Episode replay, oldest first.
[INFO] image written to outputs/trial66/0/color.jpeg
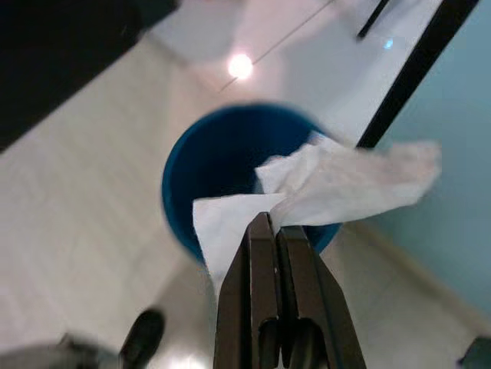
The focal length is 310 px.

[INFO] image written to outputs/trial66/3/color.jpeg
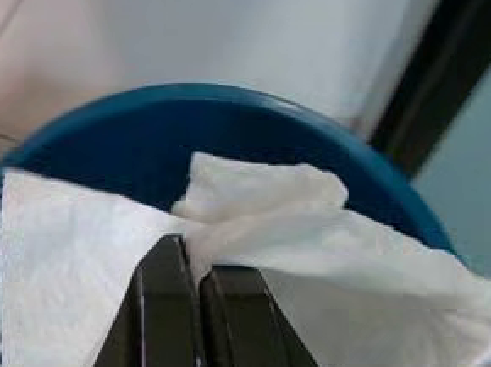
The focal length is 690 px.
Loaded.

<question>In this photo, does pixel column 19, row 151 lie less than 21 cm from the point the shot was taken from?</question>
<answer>No.</answer>
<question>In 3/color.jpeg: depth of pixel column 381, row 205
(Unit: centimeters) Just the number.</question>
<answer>39.8</answer>
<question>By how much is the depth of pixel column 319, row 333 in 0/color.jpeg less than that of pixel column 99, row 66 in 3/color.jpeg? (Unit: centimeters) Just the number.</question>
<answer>69.8</answer>
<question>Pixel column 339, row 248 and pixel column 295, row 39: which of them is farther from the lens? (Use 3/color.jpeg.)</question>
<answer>pixel column 295, row 39</answer>
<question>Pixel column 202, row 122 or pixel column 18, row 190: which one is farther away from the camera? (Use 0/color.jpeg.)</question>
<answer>pixel column 18, row 190</answer>
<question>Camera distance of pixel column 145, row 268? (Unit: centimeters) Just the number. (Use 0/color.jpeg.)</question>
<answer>73.1</answer>
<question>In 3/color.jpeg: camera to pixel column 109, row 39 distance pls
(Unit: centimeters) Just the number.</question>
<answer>77.5</answer>
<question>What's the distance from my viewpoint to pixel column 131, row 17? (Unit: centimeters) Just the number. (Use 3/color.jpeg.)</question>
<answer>78.8</answer>
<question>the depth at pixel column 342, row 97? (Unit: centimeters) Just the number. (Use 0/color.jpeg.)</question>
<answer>85.3</answer>
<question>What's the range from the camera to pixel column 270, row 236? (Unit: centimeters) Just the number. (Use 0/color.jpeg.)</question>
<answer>8.7</answer>
